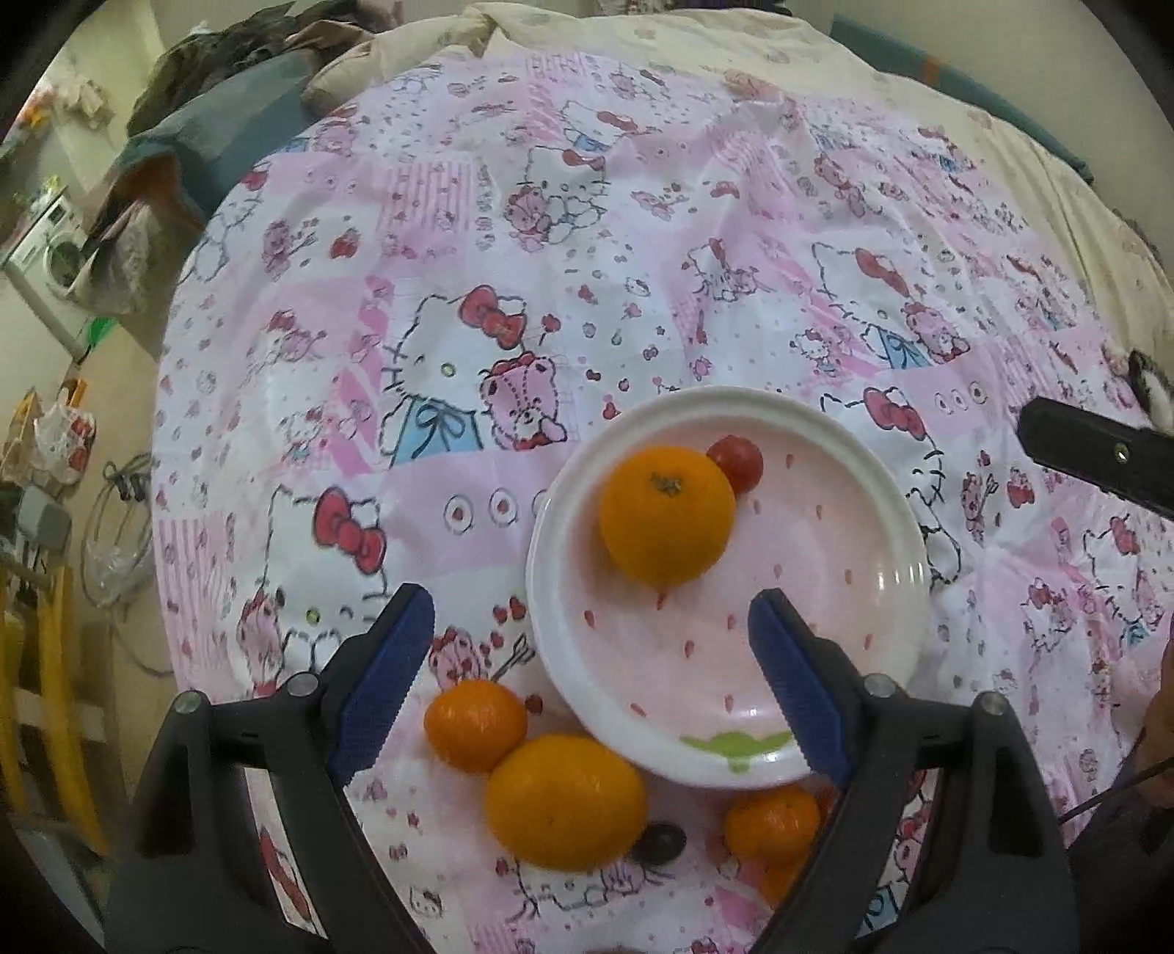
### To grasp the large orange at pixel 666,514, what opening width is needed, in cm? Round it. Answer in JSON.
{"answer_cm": 6}

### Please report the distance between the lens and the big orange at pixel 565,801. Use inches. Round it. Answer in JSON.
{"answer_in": 5}

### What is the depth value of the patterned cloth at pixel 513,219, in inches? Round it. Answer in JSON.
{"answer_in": 13}

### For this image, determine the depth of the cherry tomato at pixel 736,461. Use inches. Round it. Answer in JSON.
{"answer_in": 9}

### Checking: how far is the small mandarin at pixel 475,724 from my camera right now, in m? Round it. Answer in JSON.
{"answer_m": 0.15}

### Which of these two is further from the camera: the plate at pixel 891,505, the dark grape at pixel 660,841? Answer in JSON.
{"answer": "plate"}

